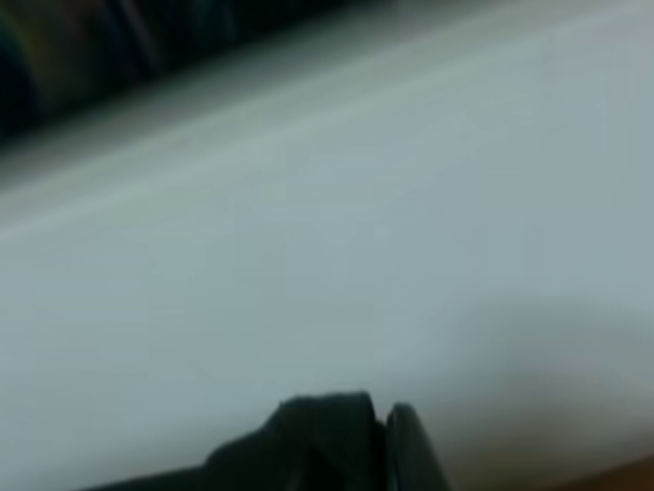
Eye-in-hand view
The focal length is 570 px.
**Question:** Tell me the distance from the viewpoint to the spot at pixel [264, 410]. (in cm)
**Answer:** 41.8 cm.

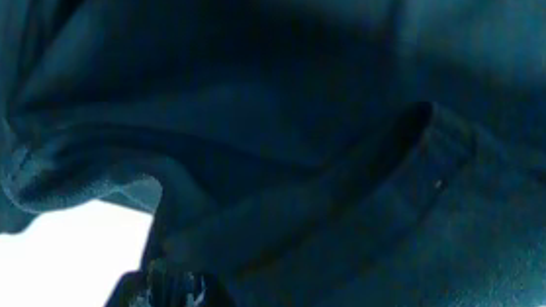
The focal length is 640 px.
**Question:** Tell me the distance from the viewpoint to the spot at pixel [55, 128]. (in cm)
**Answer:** 21.5 cm.

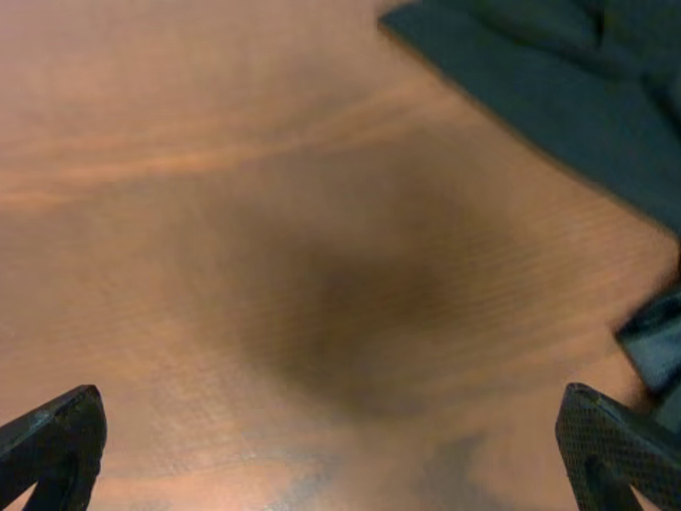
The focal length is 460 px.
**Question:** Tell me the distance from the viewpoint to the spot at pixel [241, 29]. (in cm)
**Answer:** 32.6 cm.

